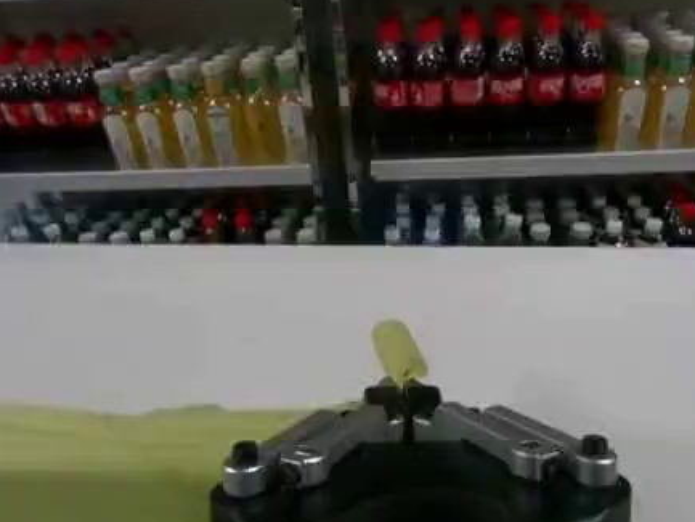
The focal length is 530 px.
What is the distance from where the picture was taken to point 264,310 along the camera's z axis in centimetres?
46.4

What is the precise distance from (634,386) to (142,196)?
1291 mm

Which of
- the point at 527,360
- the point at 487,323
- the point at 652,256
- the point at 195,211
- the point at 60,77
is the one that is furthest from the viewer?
the point at 195,211

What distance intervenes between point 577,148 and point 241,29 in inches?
31.92

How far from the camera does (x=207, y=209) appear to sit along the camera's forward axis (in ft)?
3.965

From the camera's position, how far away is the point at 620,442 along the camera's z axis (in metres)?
0.293

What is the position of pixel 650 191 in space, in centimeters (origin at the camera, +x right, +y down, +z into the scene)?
(66.3, -15.1, 111.4)

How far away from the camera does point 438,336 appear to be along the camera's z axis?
0.405 metres

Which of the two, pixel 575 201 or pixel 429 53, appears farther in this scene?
pixel 575 201

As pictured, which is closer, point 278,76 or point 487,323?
point 487,323

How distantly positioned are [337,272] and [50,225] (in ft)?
3.239

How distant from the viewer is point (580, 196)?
117.4 centimetres

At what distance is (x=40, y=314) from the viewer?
497 mm

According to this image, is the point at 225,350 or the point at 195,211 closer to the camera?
the point at 225,350

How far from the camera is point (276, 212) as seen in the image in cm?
125.3

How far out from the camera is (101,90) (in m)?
1.085

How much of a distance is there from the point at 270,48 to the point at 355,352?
88.1 cm

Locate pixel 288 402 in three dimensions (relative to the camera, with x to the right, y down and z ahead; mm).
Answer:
(-39, 95, 356)

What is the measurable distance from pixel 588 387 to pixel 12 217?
1449 mm

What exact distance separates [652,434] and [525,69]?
805 mm

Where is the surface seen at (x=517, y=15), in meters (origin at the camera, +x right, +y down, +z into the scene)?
(0.312, -0.447, 0.962)

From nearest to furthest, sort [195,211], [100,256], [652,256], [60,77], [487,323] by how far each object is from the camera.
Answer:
[487,323]
[652,256]
[100,256]
[60,77]
[195,211]

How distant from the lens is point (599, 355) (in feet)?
1.197
